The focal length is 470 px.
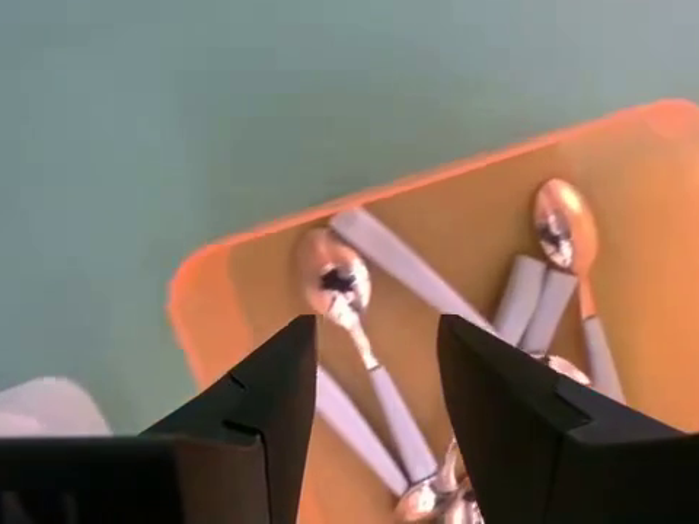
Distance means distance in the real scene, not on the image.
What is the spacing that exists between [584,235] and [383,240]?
0.319ft

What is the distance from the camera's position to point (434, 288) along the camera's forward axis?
21.5 cm

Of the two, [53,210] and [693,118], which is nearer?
[693,118]

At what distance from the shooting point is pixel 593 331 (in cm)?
23.4

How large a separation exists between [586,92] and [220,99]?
16.3 cm

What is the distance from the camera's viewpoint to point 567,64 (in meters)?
0.211

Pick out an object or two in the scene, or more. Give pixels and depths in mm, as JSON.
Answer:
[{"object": "light-blue-handled spoons", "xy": [395, 408], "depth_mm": 229}, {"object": "orange tray", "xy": [232, 262], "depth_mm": 209}]

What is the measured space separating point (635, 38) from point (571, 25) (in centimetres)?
3.2

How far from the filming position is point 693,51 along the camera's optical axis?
0.218m

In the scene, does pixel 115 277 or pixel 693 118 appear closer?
pixel 693 118

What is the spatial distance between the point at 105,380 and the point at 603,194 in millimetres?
245

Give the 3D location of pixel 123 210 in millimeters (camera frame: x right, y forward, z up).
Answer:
(-96, 198, 22)

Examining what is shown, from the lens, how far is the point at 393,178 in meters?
0.212

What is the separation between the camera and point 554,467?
62mm

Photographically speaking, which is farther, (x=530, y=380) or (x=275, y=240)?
(x=275, y=240)

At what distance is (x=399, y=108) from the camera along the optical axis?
0.205m

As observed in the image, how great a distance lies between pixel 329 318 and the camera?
0.217 meters

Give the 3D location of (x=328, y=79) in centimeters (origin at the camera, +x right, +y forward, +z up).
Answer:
(-0.9, 19.9, 7.7)
